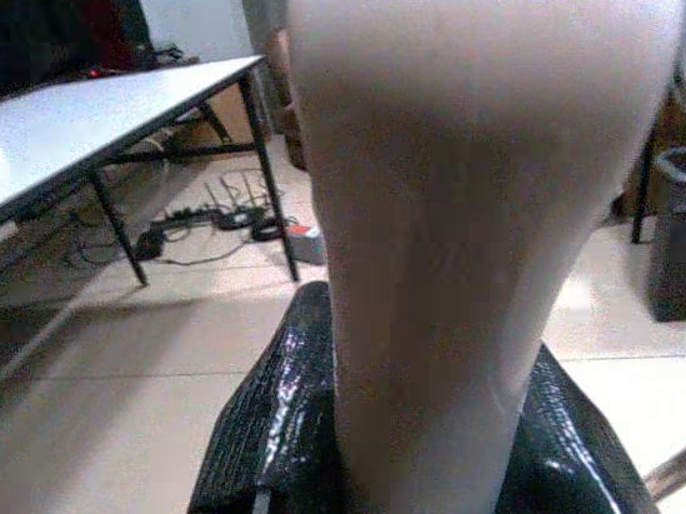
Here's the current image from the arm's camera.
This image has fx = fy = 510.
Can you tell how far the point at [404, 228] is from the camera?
0.058 meters.
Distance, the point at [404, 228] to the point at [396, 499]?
0.031 meters.
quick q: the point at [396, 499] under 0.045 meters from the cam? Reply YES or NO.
NO.
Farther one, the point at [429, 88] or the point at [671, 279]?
The point at [671, 279].
